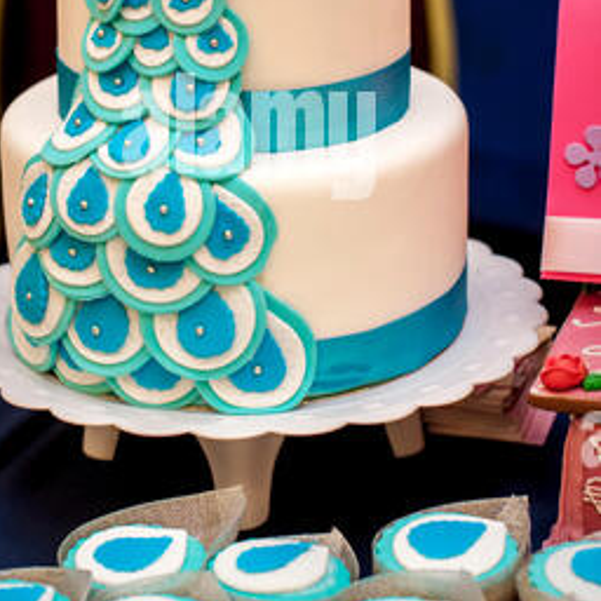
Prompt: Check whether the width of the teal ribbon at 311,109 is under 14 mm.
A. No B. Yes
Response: A

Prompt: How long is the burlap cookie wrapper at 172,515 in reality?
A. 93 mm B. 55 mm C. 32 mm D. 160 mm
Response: A

